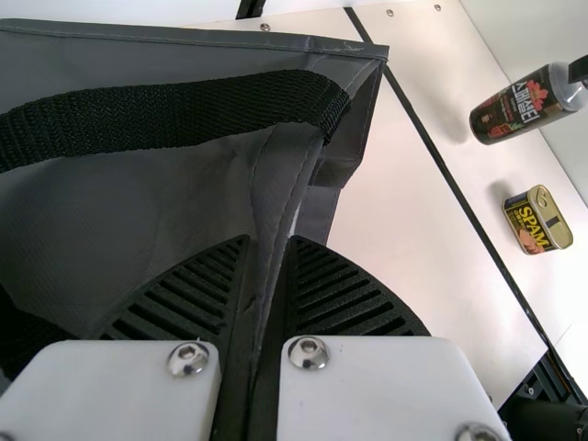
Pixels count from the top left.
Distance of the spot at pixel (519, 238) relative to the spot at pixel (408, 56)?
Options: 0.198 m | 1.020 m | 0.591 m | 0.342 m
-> 0.342 m
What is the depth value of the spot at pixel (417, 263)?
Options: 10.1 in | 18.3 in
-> 18.3 in
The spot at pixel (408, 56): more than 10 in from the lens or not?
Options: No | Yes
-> Yes
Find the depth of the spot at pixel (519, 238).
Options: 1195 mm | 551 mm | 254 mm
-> 551 mm
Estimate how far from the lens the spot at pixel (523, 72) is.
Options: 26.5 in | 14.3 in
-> 26.5 in
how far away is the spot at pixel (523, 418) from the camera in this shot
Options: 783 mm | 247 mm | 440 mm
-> 440 mm
